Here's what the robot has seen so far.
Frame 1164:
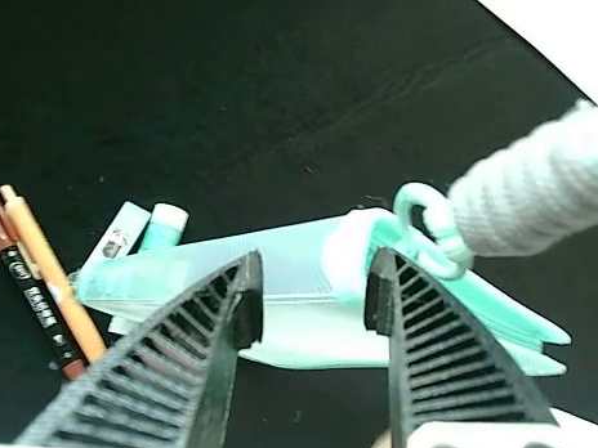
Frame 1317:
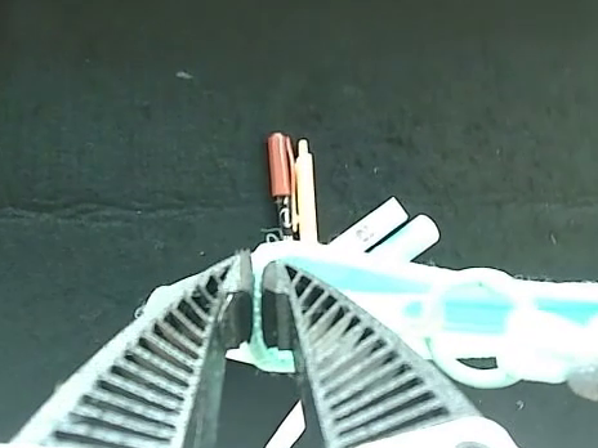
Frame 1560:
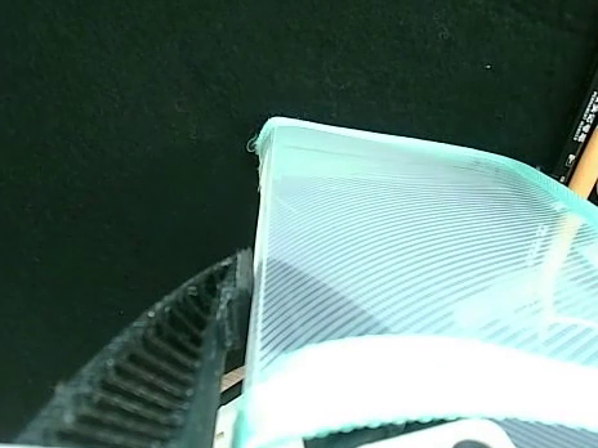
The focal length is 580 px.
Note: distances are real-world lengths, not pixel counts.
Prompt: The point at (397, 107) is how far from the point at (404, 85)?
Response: Measured in 3D, the distance from the point at (404, 85) to the point at (397, 107) is 1.2 centimetres.

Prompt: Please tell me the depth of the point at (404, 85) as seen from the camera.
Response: Along the camera's viewing axis, the point at (404, 85) is 30.2 centimetres out.

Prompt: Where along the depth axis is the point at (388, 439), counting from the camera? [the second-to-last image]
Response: The estimated depth of the point at (388, 439) from the camera is 8.2 centimetres.

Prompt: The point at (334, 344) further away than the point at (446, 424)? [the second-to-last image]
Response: yes

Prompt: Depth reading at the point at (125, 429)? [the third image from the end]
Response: The distance from the camera to the point at (125, 429) is 8.9 centimetres.

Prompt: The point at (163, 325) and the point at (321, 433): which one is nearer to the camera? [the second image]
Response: Of the point at (163, 325) and the point at (321, 433), the lower depth value goes to the point at (321, 433).

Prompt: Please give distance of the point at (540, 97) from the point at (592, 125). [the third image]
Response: distance from the point at (540, 97) to the point at (592, 125) is roughly 2.9 centimetres

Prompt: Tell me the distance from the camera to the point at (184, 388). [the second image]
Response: The camera depth at the point at (184, 388) is 9.8 centimetres.

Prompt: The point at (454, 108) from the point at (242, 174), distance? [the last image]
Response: distance from the point at (454, 108) to the point at (242, 174) is roughly 11.9 centimetres

